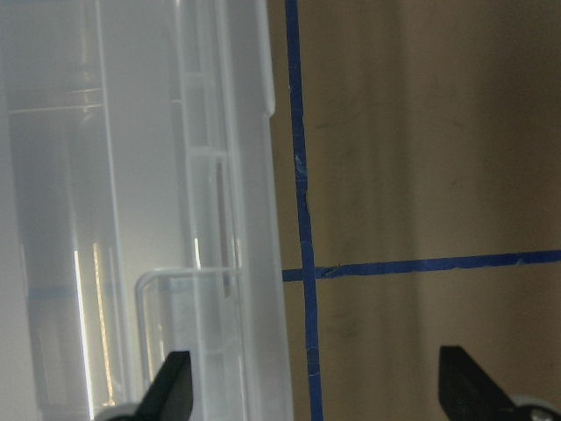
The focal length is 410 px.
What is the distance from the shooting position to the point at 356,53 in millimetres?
330

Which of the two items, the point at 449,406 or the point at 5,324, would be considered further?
the point at 5,324

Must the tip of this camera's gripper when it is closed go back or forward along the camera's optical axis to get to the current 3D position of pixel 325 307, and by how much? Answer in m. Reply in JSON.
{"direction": "forward", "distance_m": 0.177}

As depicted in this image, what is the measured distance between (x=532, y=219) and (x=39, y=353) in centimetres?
41.9

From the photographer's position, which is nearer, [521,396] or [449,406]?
[449,406]

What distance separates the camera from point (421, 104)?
0.333m

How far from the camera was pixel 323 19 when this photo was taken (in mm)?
328

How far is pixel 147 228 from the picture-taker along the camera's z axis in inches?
12.83

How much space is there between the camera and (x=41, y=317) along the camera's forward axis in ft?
1.076

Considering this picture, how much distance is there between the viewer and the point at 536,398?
344 millimetres

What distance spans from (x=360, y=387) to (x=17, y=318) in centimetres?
28.6

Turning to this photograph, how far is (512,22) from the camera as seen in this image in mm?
331

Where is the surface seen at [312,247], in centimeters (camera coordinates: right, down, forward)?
(2.5, 3.1, 33.5)

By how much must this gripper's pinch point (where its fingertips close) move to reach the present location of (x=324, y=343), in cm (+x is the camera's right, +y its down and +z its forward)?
(2.3, 5.3, 17.8)

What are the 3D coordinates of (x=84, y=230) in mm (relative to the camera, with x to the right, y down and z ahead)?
(-159, 16, 328)

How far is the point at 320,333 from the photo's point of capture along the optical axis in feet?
1.109

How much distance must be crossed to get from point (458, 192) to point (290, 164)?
0.461 ft

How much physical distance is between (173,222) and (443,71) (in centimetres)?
25.0

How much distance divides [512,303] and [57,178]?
387 mm

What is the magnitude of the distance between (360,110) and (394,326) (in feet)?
0.591

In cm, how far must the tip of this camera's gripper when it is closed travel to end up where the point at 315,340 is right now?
18.6

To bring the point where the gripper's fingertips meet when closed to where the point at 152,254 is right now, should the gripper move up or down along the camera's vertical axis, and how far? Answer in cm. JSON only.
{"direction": "up", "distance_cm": 2.2}

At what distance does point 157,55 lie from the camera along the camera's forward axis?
320 mm

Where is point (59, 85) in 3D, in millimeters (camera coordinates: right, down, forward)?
(-178, -100, 324)
